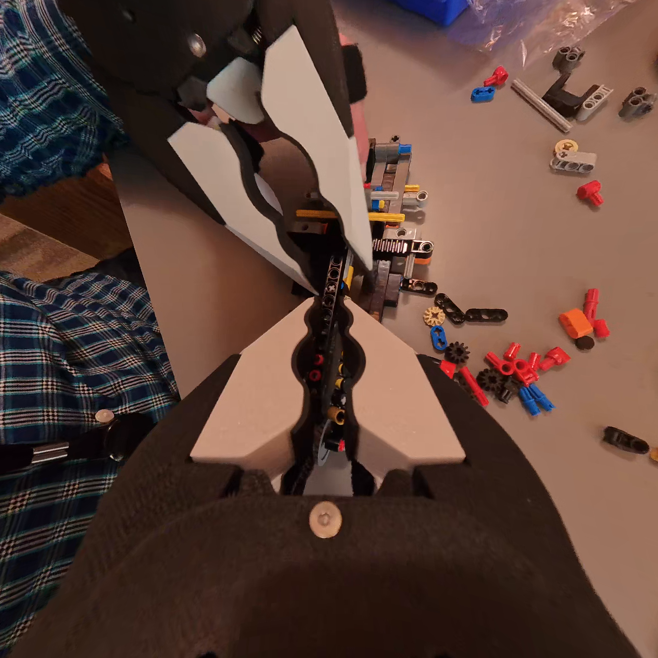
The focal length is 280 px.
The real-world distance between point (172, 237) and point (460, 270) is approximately 8.9in.
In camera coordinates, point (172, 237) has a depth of 9.1in.
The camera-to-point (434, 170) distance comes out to 7.9in.
